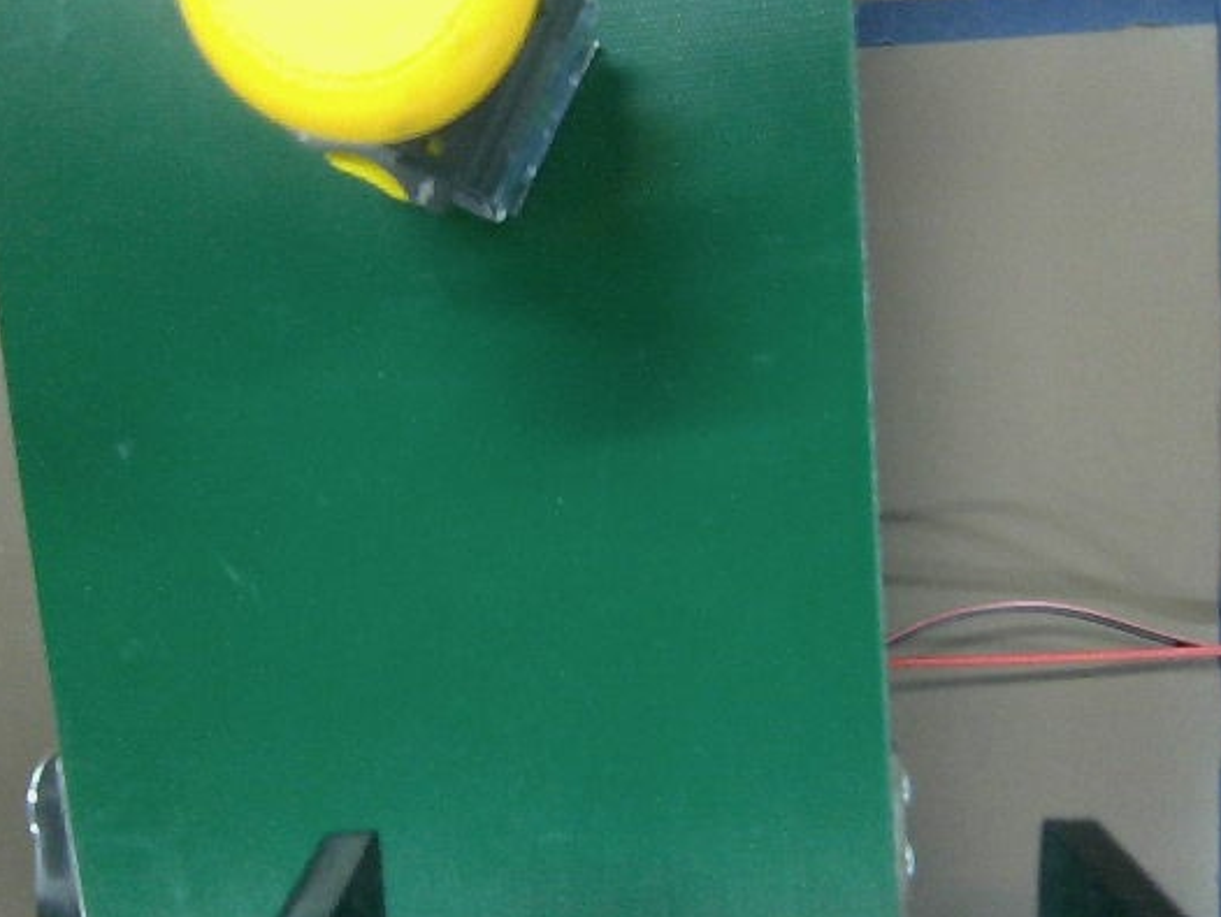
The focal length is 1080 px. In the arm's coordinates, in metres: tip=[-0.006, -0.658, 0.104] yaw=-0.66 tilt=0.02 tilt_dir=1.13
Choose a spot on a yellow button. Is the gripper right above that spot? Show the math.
Yellow button: pixel (358, 19)
Where the gripper would land: (691, 764)
Error right in the image ≈ -0.036 m
Error up in the image ≈ 0.106 m
Image right, in the arm's axes = (cos(yaw), sin(yaw)) = (cos(-0.66), sin(-0.66)) = (0.790, -0.613)
Image up, in the arm's axes = (-sin(yaw), cos(yaw)) = (0.613, 0.790)
Move = error right * image right + error up * image up = -0.036 * (0.790, -0.613) + 0.106 * (0.613, 0.790) = (0.037, 0.106) m
Target = tip + move = (-0.006, -0.658) + (0.037, 0.106) = (0.031, -0.552) m
Distance to move = sqrt(0.037^2 + 0.106^2) = 0.112 m
Lined up (within 0.02 m)? 0.112 >= 0.02, so no
